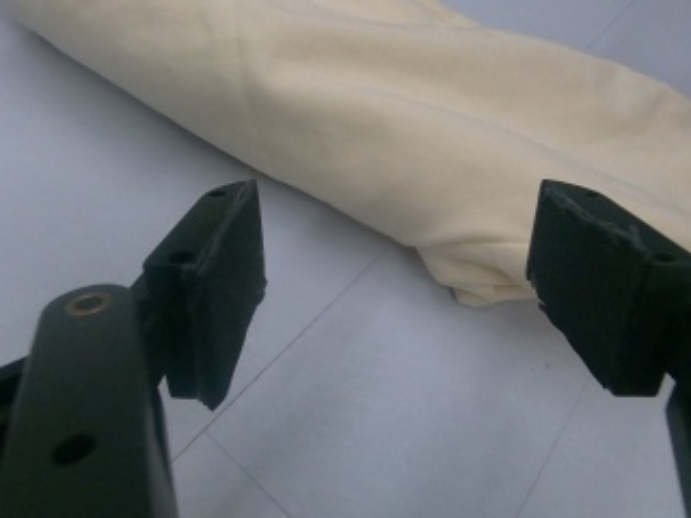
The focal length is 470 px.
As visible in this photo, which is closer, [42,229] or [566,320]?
[566,320]

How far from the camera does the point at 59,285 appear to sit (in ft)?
0.522

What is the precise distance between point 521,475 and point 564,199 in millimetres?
104

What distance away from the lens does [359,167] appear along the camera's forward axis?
0.167 meters

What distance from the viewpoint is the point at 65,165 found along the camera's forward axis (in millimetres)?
181

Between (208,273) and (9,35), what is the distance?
0.659 ft

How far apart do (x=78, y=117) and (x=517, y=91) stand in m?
0.182

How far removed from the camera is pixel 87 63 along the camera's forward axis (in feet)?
0.624

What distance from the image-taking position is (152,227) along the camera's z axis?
0.175m

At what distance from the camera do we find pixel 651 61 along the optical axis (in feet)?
0.955

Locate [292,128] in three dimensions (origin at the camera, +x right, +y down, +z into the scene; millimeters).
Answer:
(-19, -47, 171)

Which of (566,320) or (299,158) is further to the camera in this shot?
(299,158)

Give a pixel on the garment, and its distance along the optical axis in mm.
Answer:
[515,119], 197 mm

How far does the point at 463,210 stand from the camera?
0.163m

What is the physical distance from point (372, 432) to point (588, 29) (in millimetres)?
291

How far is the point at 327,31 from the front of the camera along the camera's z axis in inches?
7.08

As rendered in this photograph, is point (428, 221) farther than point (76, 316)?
Yes

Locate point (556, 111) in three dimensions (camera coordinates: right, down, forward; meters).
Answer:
(0.092, -0.065, 0.200)
